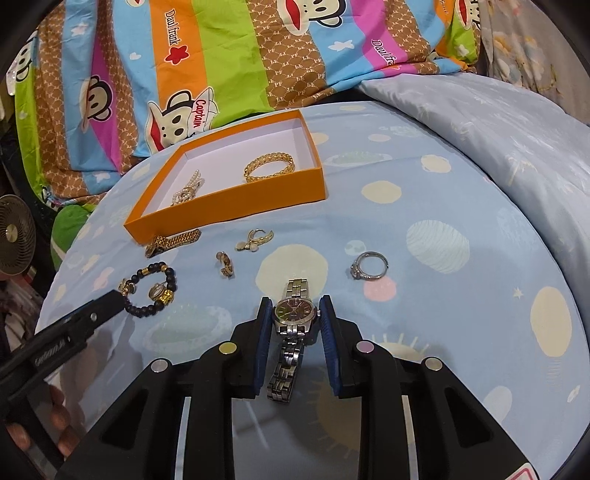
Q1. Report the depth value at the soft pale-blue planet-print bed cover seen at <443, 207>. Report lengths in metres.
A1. 0.159m.

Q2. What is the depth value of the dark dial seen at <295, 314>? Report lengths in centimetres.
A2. 11.4cm.

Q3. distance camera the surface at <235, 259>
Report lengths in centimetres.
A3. 16.8cm.

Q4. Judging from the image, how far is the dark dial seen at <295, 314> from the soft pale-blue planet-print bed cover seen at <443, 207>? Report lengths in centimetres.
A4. 14.7cm.

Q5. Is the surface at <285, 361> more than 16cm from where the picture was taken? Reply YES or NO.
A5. NO.

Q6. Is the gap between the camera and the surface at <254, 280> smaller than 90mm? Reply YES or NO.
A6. NO.

